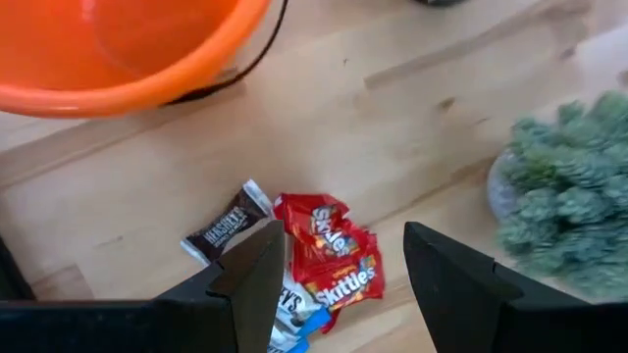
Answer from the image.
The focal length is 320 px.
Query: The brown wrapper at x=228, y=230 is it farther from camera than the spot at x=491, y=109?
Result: No.
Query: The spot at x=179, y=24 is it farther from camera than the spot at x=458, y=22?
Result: No.
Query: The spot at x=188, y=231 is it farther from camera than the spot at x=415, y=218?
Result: No.
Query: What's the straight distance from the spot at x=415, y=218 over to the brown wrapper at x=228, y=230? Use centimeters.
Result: 16.5 centimeters.
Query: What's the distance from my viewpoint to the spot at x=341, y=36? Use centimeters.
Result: 26.7 centimeters.
